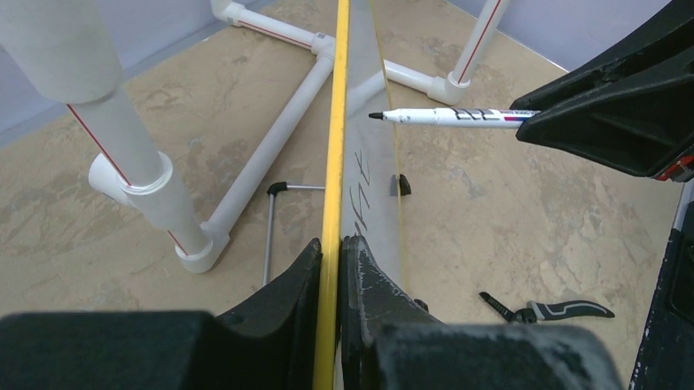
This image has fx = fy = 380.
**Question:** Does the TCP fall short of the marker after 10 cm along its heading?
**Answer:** No

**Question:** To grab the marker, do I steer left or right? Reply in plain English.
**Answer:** Right for the marker.

